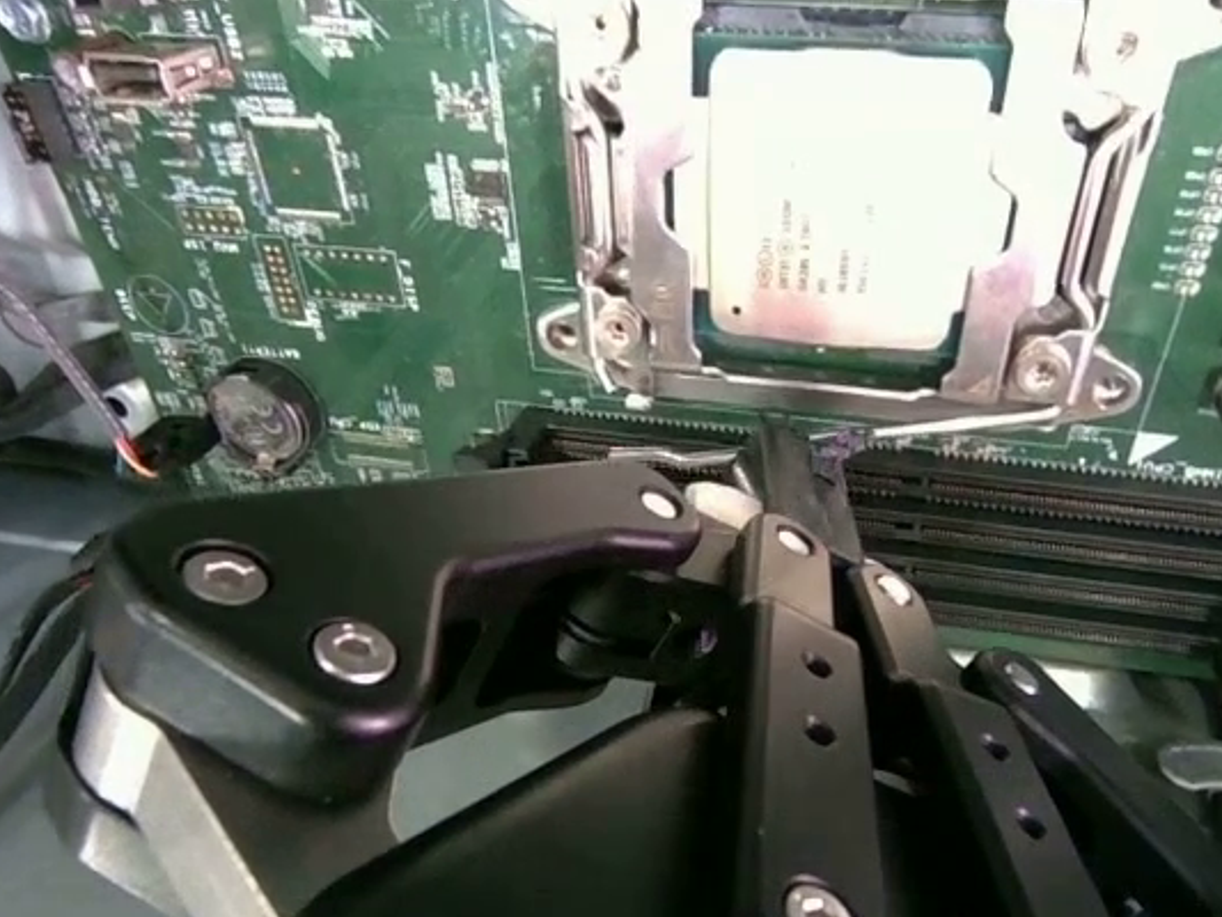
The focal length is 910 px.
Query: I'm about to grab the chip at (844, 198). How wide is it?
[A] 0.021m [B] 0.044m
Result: B
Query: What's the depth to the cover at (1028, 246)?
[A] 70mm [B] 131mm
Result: B
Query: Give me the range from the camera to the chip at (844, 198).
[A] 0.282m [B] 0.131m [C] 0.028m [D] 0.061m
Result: B
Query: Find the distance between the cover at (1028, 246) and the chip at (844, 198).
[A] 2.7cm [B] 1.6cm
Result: A
